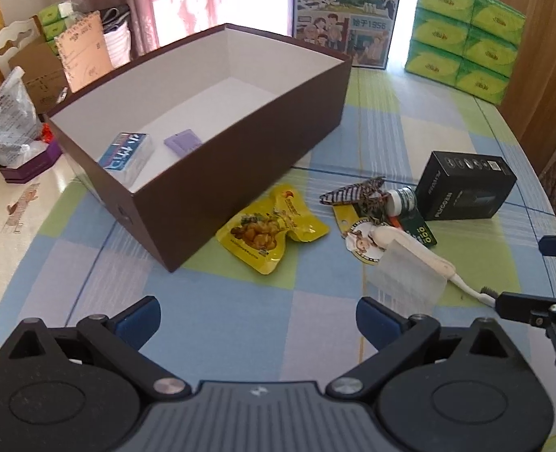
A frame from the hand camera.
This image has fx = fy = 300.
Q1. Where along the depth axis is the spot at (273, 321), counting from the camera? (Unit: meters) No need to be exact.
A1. Roughly 0.27 m.

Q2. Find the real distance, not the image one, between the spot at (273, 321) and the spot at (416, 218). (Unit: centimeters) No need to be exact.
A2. Roughly 22 cm.

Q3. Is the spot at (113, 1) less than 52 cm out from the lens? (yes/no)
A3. No.

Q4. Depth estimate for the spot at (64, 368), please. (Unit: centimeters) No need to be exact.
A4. Roughly 5 cm.

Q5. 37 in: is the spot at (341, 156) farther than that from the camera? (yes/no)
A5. No.

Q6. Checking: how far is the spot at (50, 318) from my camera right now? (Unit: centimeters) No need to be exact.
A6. Roughly 25 cm.

